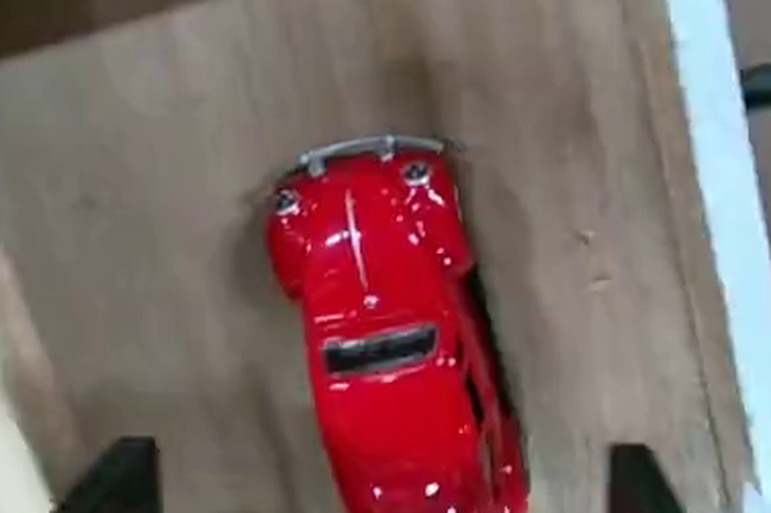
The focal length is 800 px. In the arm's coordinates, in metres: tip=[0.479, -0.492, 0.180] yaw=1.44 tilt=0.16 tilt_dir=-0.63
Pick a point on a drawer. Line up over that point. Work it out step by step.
Drawer: at (669, 45)
Where the gripper would land: (404, 387)
Error right in the image ≈ 0.049 m
Error up in the image ≈ 0.080 m
Image right, in the arm's axes = (cos(yaw), sin(yaw)) = (cos(1.44), sin(1.44)) = (0.130, 0.991)
Image up, in the arm's axes = (-sin(yaw), cos(yaw)) = (-0.991, 0.130)
Move = error right × image right + error up × image up = 0.049 × (0.130, 0.991) + 0.080 × (-0.991, 0.130) = (-0.073, 0.059) m
Target = tip + move = (0.479, -0.492) + (-0.073, 0.059) = (0.406, -0.433) m
Length of the move = √((-0.073)² + 0.059²) = 0.094 m
Already lined up (within 0.02 m)? 0.094 ≥ 0.02, so no
